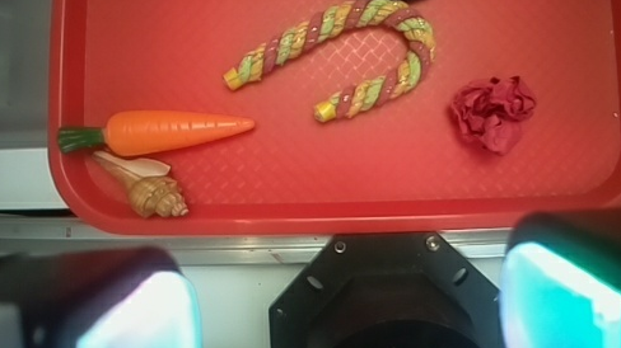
need width of the red paper
Round it.
0.05 m wide.
Camera-to-red paper range? Round it.
It's about 0.30 m away.
Tell me the distance from the viewpoint to the red tray. Round it.
It's about 0.30 m away.
